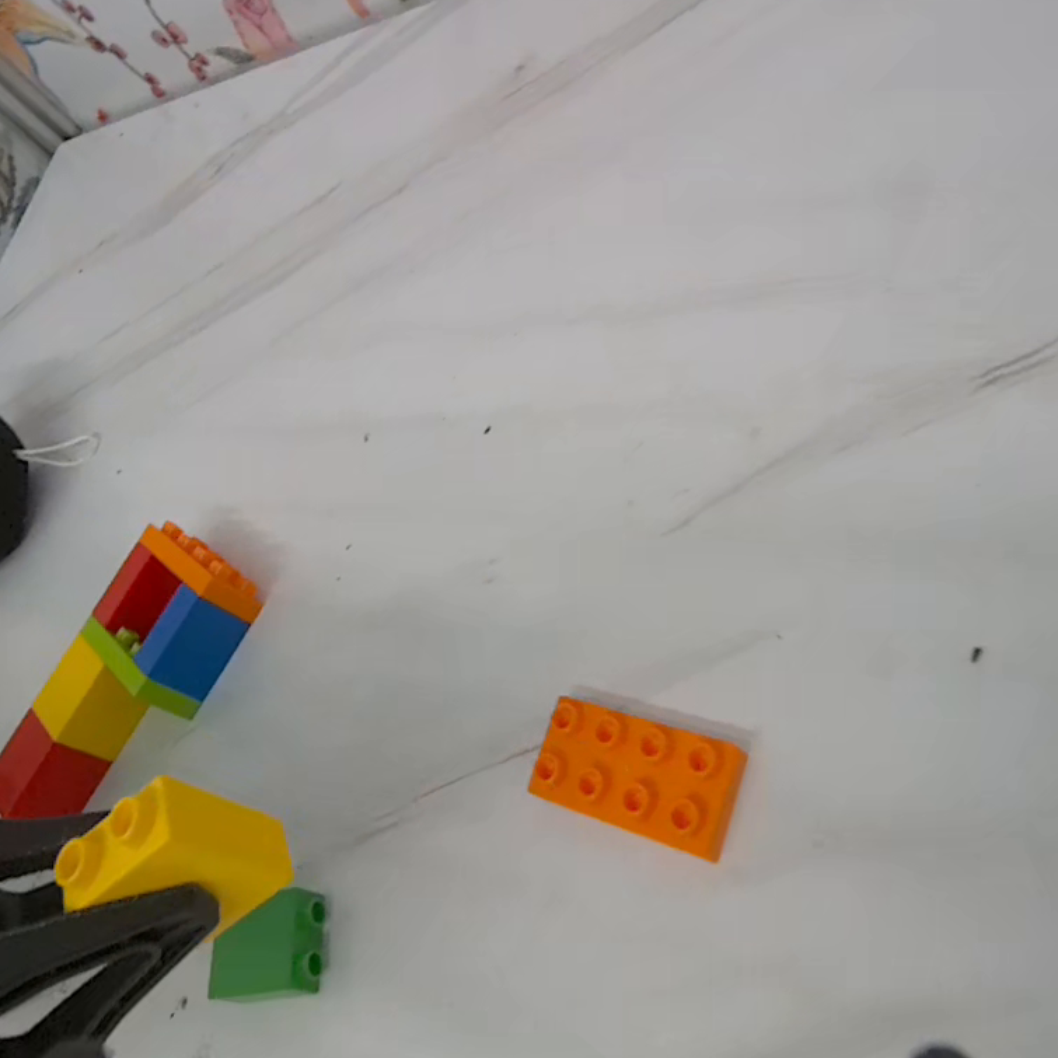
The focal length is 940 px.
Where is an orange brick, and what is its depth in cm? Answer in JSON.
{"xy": [621, 767], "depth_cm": 29.0}
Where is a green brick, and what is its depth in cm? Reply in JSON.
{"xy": [154, 697], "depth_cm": 40.1}
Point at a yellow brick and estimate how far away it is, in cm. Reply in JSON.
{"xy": [173, 837], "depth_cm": 19.2}
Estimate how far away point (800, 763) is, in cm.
27.3
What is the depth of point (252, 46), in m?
0.675
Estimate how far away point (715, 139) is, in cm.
39.2
